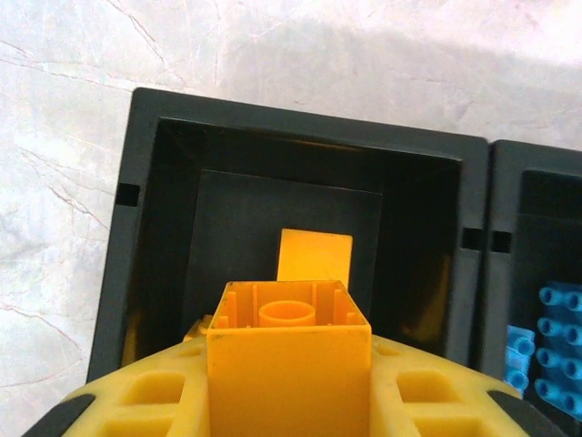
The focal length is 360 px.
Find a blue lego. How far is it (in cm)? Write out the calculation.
Location: (558, 355)
Edge pixels: (557, 282), (557, 408)
Span in pixels = 408 - 282 = 126 px
True span ≈ 6.2 cm
Depth = focal length * true span / span in pixels = 360 * 6.2 / 126 = 17.7 cm
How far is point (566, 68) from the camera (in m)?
0.207
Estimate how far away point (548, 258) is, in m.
0.194
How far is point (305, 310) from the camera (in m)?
0.085
